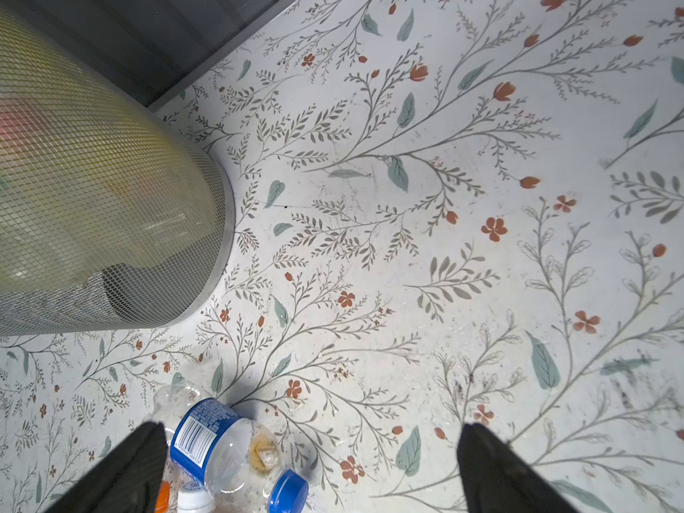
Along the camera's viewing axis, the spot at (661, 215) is 226 millimeters out.
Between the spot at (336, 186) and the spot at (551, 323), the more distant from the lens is the spot at (336, 186).
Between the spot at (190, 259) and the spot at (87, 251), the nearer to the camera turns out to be the spot at (87, 251).
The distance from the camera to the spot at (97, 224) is 231 millimeters.
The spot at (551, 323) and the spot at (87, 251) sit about 331 millimeters from each other.
